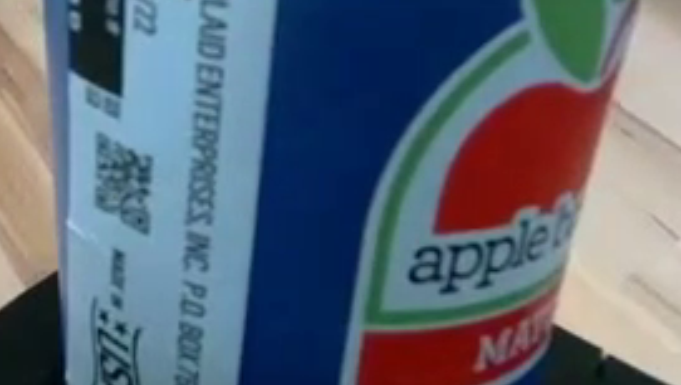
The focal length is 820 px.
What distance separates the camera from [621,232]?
1.372ft

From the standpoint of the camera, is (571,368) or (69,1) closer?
(69,1)

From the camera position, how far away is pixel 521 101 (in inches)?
2.30

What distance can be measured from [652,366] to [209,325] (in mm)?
350

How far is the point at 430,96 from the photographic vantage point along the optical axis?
56 mm

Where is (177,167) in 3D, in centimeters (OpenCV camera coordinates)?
(-1.2, -0.2, 5.7)

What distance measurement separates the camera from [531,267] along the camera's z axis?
0.217 feet

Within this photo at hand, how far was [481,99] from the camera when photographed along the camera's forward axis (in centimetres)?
5.7

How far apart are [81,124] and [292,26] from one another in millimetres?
19

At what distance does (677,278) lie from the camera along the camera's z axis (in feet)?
1.326

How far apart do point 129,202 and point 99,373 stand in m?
0.017

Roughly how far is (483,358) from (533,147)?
0.057 feet

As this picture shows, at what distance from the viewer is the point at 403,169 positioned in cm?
5.7

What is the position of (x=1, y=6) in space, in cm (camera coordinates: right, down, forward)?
(-22.1, -12.2, 50.1)

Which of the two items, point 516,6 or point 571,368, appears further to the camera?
point 571,368

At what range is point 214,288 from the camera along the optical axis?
6.0 cm

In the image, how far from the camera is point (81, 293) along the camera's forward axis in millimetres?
66

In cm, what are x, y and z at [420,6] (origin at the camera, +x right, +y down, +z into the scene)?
(0.5, -1.2, 5.3)

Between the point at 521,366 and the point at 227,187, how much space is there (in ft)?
0.097

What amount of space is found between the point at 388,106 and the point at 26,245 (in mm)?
378
